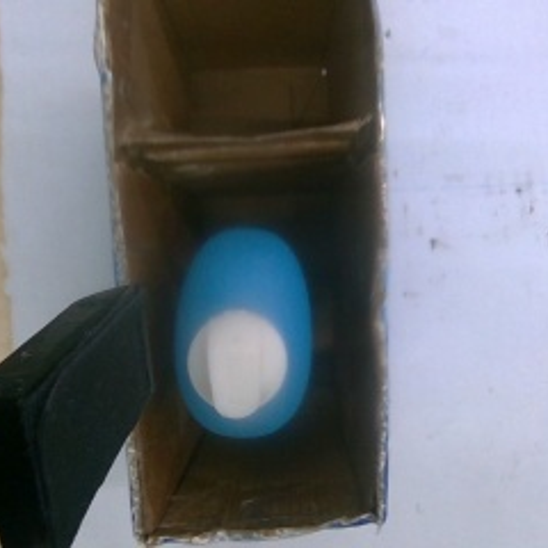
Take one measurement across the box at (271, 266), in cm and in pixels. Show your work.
Real span ≈ 10.1 cm
Edges: (121, 272), (385, 262)
Apparent span = sqrt((385 - 121)^2 + (272 - 262)^2) = 264 px
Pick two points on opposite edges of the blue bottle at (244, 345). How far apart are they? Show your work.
Real span ≈ 8.2 cm
Edges: (244, 229), (244, 437)
Apparent span = 437 - 229 = 208 px
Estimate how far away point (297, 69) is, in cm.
34.8
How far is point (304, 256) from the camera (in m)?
0.352
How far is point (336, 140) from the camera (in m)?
0.205
